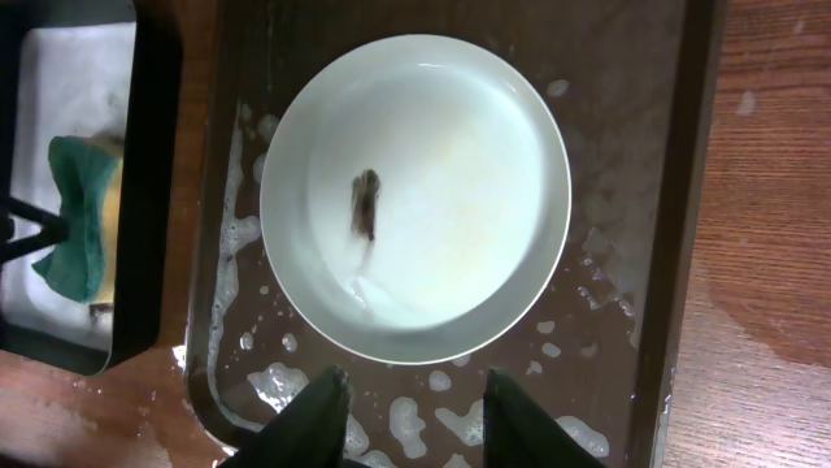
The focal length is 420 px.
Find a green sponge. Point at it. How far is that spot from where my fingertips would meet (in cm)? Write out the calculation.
Where the fingertips would meet: pixel (410, 387), depth ≈ 9.5 cm
Green sponge: pixel (85, 163), depth ≈ 31.9 cm
Ahead = object depth − fingertip depth = 31.9 − 9.5 = 22.4 cm
Right of the fingertips ≈ -25.0 cm
Down from the fingertips ≈ -8.8 cm
Total distance = √(ahead² + right² + down²) = √(22.4² + (-25.0)² + (-8.8)²) = 34.7 cm
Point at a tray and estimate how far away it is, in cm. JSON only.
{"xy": [616, 59], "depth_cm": 22.6}
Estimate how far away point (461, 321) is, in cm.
24.9
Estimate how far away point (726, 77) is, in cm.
21.0
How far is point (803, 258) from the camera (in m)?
0.200
